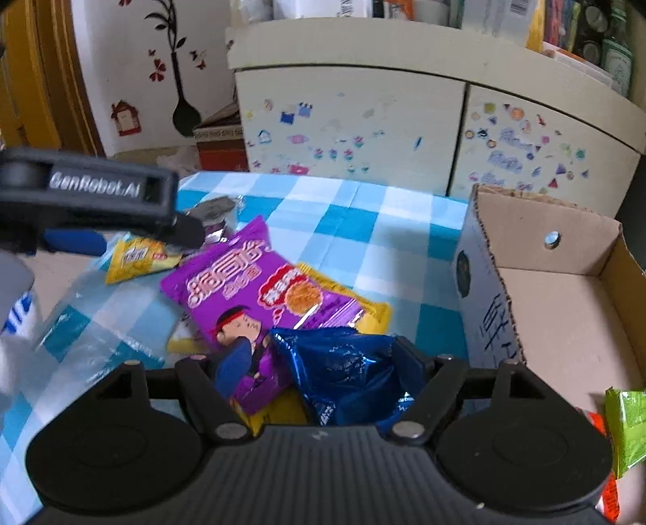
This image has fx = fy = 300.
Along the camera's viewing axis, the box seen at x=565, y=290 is 0.213 meters out.
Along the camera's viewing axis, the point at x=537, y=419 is 0.049 meters out.
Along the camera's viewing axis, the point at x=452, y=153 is 0.302 meters out.
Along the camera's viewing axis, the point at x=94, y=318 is 0.227 meters out.
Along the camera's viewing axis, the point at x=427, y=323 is 0.213 meters out.
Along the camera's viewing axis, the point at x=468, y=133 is 0.277 meters out.
